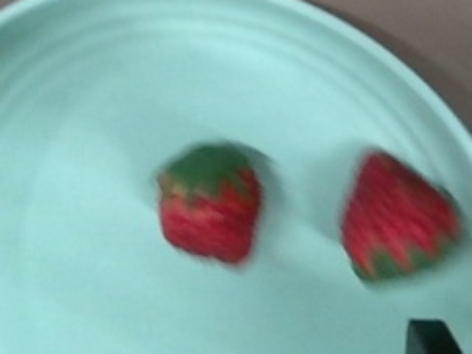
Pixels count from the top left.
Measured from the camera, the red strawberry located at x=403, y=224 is 19.8 cm away.
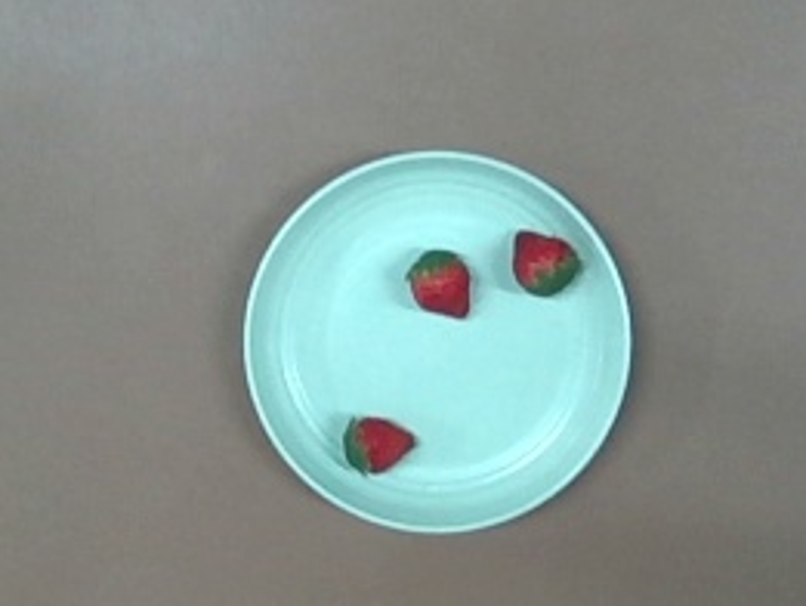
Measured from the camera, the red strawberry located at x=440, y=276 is 60.7 cm away.
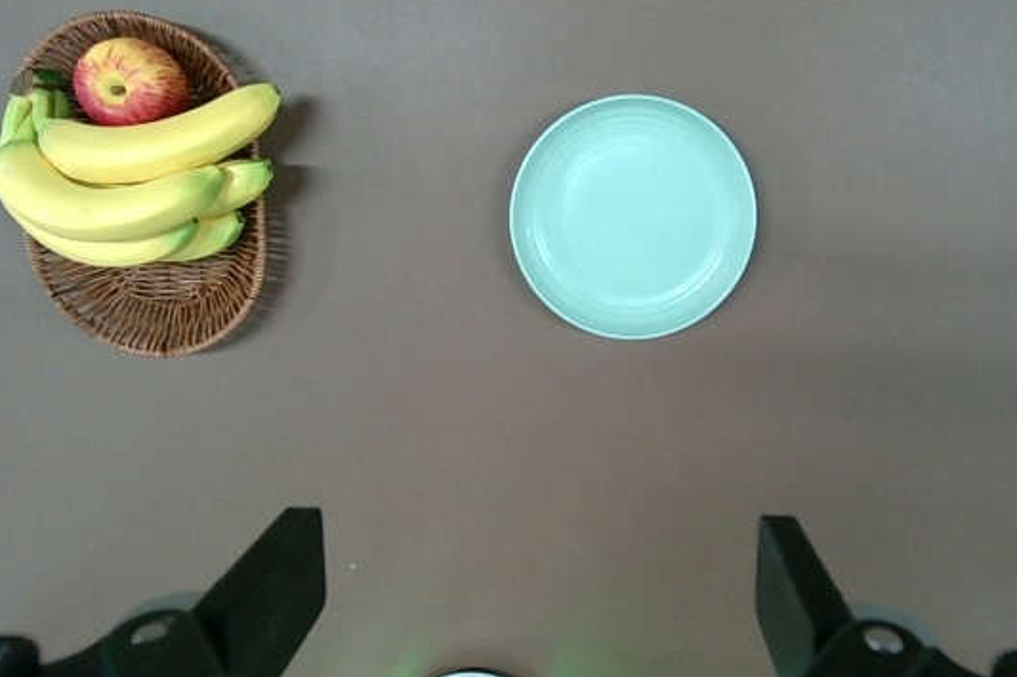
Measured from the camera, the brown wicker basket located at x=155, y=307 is 64.2 cm away.
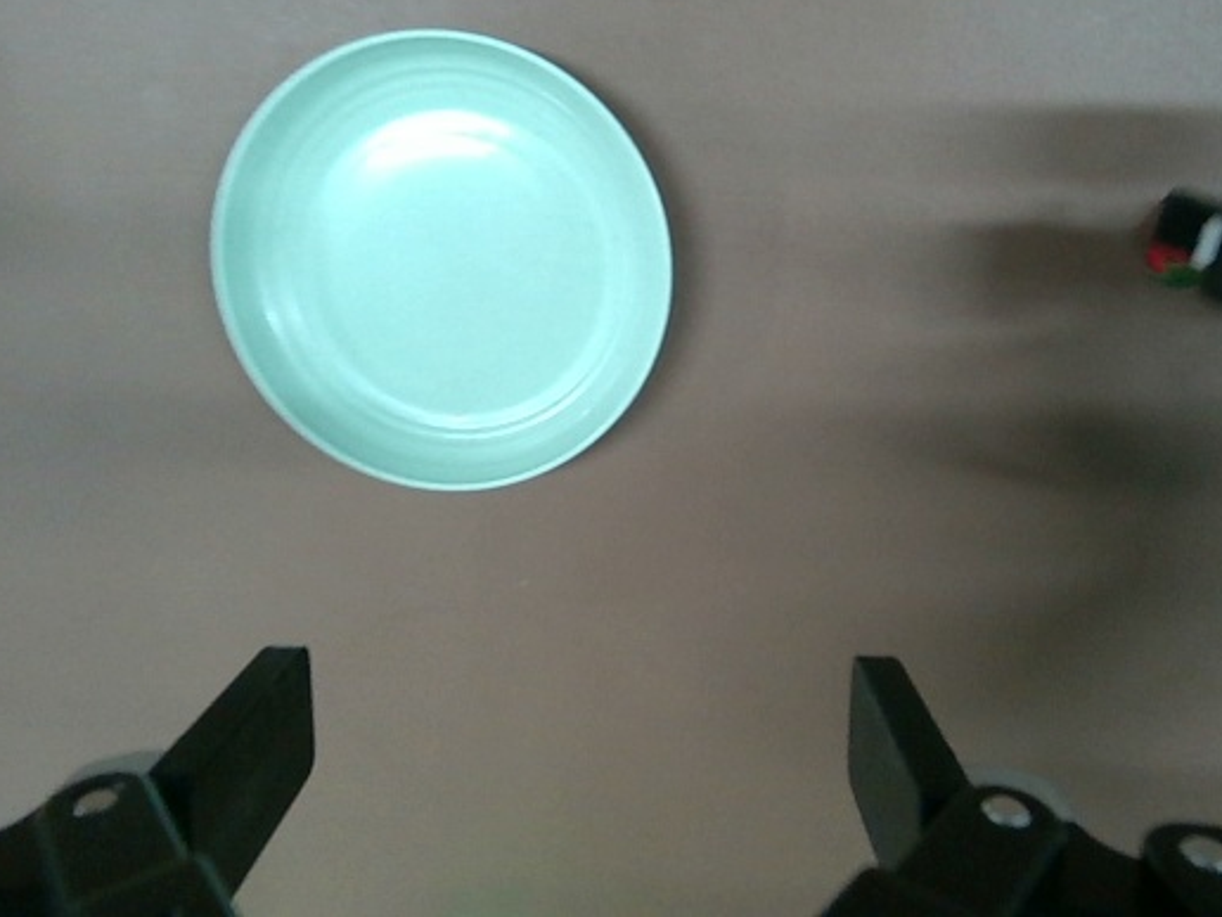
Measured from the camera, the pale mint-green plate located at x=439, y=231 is 41.0 cm away.
